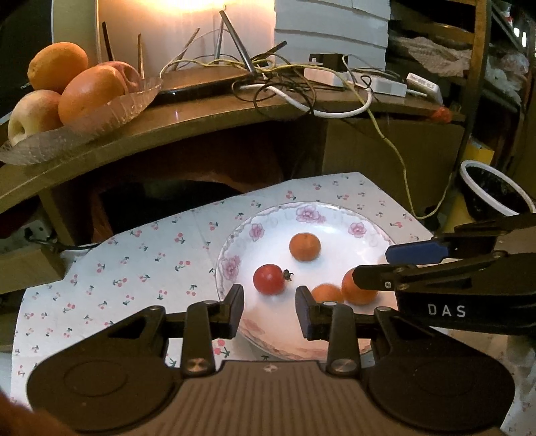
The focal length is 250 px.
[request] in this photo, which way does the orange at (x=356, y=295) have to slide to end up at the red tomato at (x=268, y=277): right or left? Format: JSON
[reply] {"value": "left"}
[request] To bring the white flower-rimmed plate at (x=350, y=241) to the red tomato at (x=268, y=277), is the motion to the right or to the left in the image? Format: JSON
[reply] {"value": "left"}
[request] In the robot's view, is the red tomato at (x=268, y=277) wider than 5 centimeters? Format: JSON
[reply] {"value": false}
